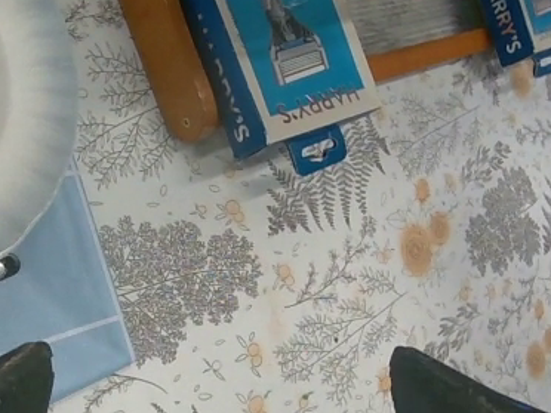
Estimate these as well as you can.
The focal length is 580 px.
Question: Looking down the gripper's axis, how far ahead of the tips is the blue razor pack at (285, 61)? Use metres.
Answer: Close to 0.246 m.

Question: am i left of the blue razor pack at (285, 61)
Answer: Yep.

